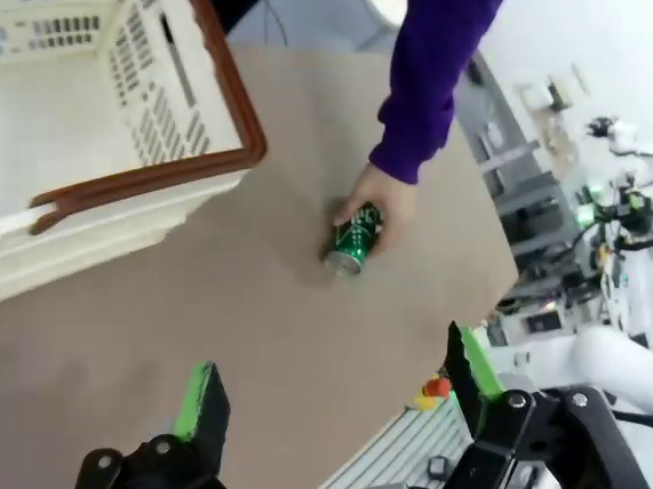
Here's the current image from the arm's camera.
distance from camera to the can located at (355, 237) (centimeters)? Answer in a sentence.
The can located at (355, 237) sits 52 cm from the camera.
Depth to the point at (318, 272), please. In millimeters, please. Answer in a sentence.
The point at (318, 272) appears at a camera distance of 535 mm.
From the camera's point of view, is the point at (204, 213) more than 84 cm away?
no
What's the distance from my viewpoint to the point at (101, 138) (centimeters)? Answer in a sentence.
The z-distance from the camera to the point at (101, 138) is 39 cm.
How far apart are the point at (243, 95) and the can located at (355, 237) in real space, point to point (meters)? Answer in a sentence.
Going straight from the point at (243, 95) to the can located at (355, 237) covers 0.28 m.
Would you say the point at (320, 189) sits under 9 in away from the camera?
no
